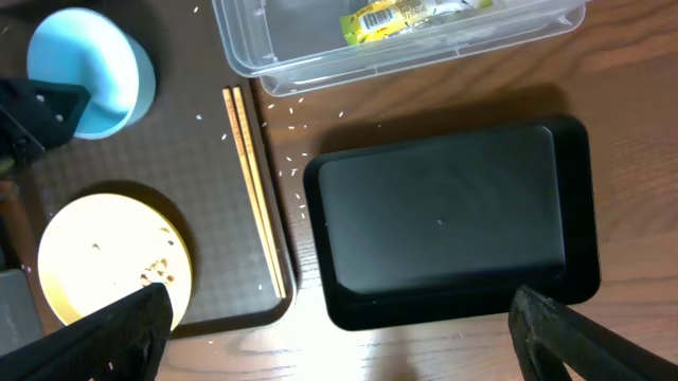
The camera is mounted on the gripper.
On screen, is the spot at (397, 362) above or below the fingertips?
below
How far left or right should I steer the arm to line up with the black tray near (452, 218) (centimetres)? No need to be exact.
right 12
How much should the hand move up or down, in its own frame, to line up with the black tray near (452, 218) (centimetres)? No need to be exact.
down 11
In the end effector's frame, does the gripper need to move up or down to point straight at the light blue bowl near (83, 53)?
up
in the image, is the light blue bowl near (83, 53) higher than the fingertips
yes
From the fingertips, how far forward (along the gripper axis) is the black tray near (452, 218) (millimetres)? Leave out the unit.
251
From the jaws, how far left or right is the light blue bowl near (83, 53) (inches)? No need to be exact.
left 11
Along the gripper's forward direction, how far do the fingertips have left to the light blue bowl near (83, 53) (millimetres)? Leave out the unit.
321
